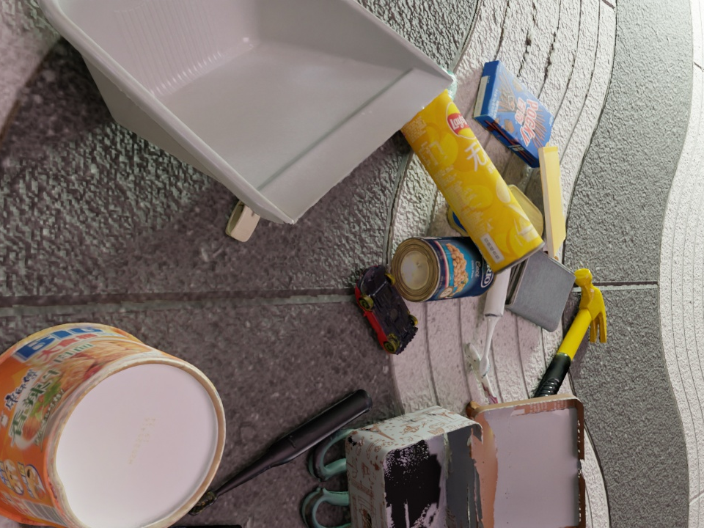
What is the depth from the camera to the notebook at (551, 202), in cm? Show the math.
Opposite edges: (548, 146), (558, 258)
True span across the line of sight ≈ 16.1 cm
Span in the image = √((558 - 548)² + (258 - 146)²) = 112 px
Focal length ≈ 670 px
Distance from the camera = focal length × true span / span in the image = 670 × 16.1 / 112 = 96.3 cm
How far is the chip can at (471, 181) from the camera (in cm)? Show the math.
Opposite edges: (423, 108), (521, 260)
True span across the line of sight ≈ 20.5 cm
Span in the image = √((521 - 423)² + (260 - 108)²) = 181 px
Distance from the camera = focal length × true span / span in the image = 670 × 20.5 / 181 = 75.9 cm
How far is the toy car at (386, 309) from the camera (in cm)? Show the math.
Opposite edges: (358, 273), (404, 349)
True span across the line of sight ≈ 9.8 cm
Span in the image = √((404 - 358)² + (349 - 273)²) = 89 px
Distance from the camera = focal length × true span / span in the image = 670 × 9.8 / 89 = 73.8 cm
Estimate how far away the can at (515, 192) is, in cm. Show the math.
Opposite edges: (446, 216), (542, 214)
True span across the line of sight ≈ 12.4 cm
Span in the image = √((542 - 446)² + (216 - 214)²) = 96 px
Distance from the camera = focal length × true span / span in the image = 670 × 12.4 / 96 = 86.5 cm
